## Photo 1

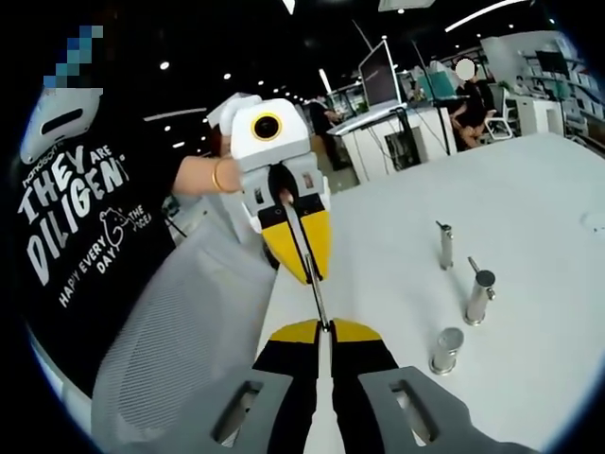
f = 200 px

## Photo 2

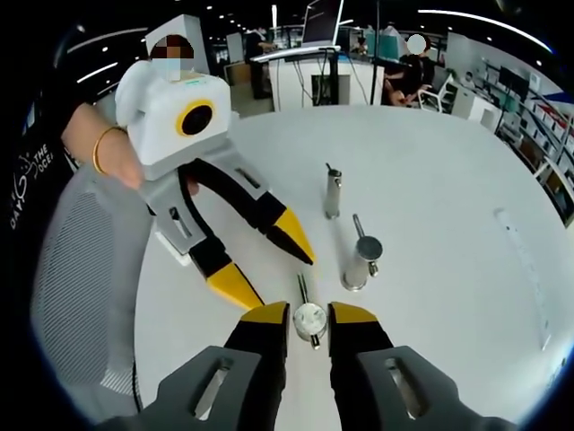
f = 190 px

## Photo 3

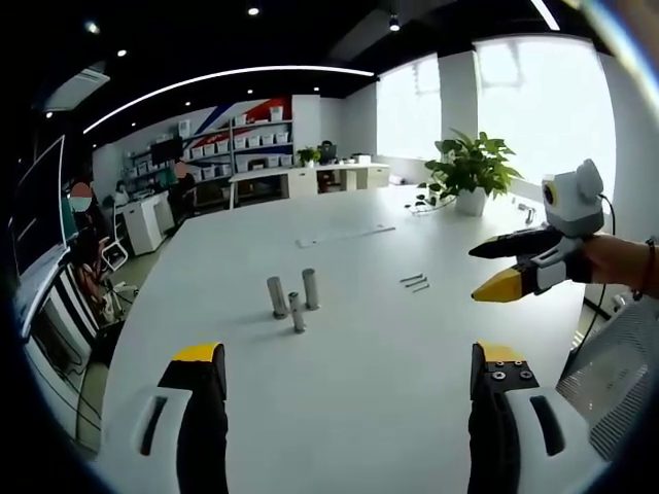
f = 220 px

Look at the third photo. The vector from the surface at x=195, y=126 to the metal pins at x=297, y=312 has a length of 5.922 metres.
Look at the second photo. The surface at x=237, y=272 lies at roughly 0.116 metres from the camera.
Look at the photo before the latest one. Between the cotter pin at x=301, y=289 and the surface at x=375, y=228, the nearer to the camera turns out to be the cotter pin at x=301, y=289.
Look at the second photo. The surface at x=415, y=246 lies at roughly 0.190 metres from the camera.
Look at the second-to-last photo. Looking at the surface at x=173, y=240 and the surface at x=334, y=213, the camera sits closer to the surface at x=173, y=240.
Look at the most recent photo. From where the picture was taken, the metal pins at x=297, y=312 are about 0.282 metres away.
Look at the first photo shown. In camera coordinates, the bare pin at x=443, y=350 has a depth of 0.104 metres.
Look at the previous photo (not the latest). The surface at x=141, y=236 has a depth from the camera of 0.241 metres.
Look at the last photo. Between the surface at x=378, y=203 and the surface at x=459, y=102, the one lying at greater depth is the surface at x=459, y=102.
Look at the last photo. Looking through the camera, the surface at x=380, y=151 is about 4.146 metres away.
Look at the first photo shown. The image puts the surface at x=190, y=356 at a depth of 0.201 metres.
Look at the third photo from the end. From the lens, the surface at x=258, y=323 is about 0.313 metres away.
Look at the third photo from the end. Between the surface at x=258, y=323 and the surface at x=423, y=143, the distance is 2.152 metres.
